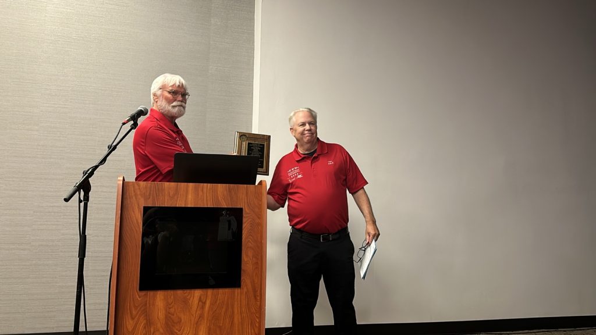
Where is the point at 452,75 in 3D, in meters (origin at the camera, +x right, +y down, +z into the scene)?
(1.41, -0.84, 4.02)

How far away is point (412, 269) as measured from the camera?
368 cm

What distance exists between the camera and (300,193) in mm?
2857

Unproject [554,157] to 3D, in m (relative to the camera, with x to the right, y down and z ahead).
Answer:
(2.46, -0.09, 4.21)

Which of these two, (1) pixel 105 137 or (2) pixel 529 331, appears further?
(2) pixel 529 331

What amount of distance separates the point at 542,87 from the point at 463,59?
0.90 metres

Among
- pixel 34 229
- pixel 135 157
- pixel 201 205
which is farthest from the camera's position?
pixel 34 229

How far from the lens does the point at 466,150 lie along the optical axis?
13.0 ft

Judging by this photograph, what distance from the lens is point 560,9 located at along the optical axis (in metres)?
4.41

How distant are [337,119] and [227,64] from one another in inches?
39.3

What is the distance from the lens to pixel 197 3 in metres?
3.53

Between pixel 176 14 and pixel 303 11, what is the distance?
1021mm

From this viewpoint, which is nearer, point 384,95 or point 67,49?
point 67,49

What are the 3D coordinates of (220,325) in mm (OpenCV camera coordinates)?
(-309, 631, 1747)

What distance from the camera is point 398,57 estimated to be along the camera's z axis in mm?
3877

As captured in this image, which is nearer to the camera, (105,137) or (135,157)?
(135,157)

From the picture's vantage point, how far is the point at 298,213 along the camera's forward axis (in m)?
2.83

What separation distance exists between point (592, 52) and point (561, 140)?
40.5 inches

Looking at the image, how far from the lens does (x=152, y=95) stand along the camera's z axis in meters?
2.38

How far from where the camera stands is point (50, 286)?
2.98 meters

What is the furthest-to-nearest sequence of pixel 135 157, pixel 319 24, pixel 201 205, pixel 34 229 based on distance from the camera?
pixel 319 24 → pixel 34 229 → pixel 135 157 → pixel 201 205

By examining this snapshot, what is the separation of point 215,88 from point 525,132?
2.90 meters

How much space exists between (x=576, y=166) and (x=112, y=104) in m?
4.21
